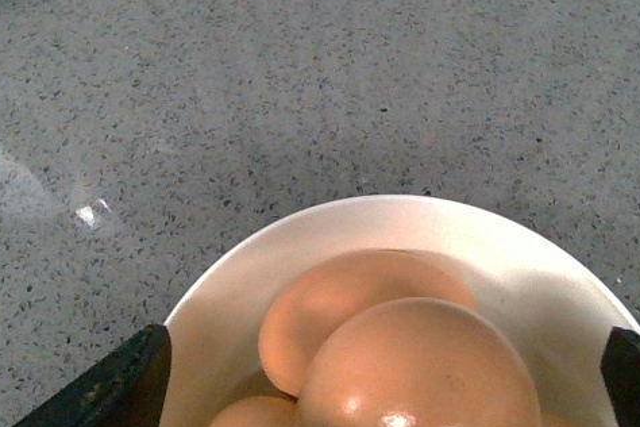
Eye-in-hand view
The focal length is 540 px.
In 3D, how far are the fingertips from the white bowl near (554, 310)? Give it in inches.
Distance from the fingertips to the white bowl near (554, 310): 2.1 in.

How long is a straight line from the fingertips to the egg near (419, 412)? Give it in inches.
Measured from the fingertips, the egg near (419, 412) is 0.8 in away.

